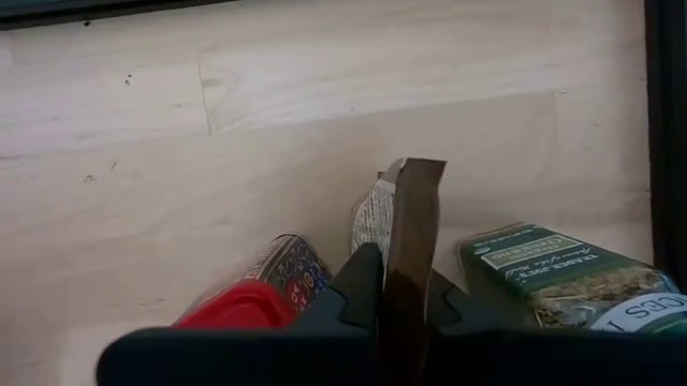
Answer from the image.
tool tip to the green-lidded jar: 2 inches
